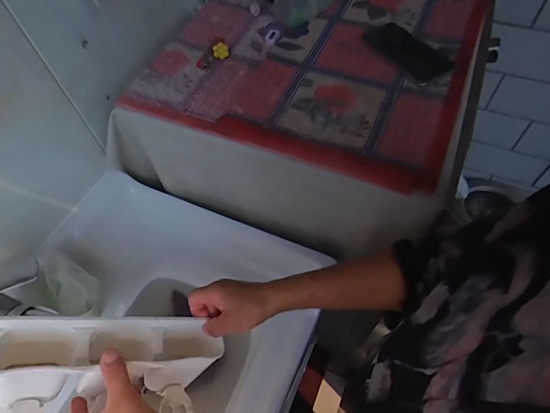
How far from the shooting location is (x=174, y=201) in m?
0.700

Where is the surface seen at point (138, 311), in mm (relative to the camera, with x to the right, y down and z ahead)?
(-250, 192, 659)

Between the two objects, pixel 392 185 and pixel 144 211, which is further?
pixel 144 211

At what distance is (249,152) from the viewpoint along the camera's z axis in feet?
1.762

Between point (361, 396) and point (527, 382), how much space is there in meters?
1.177

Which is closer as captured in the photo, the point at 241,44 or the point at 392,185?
the point at 392,185

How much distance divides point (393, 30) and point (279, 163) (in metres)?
0.336

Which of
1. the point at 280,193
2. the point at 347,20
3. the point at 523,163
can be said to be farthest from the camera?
the point at 523,163

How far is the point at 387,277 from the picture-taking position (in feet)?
1.385

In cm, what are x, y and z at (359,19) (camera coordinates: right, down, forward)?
(15.8, -34.8, 66.8)

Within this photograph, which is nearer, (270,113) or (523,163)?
(270,113)

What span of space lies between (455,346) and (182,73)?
0.579 metres

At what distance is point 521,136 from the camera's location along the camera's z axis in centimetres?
116.4

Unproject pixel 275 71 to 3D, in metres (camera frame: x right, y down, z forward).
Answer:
(0.001, -0.226, 0.602)

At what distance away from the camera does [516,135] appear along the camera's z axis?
1.171 metres

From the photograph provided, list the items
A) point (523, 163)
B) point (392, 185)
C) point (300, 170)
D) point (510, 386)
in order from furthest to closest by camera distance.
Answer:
point (523, 163) → point (300, 170) → point (392, 185) → point (510, 386)

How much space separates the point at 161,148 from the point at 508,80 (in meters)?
0.996

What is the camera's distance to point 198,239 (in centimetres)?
69.1

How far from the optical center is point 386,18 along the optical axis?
0.660 metres

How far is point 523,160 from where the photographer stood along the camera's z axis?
123.4cm

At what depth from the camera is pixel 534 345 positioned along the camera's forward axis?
212 mm

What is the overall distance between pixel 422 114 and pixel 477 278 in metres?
0.304

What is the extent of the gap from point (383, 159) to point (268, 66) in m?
0.272
